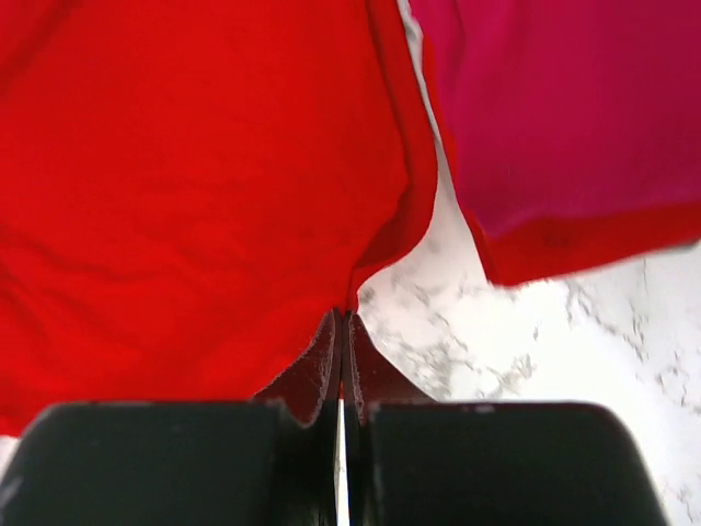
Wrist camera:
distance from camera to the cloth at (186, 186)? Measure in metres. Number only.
0.271

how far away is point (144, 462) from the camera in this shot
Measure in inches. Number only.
1.2

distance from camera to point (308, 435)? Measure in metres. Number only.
0.043

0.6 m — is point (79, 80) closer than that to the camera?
yes

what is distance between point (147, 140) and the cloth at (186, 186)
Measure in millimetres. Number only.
42

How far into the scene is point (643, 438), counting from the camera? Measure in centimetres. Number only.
22.5

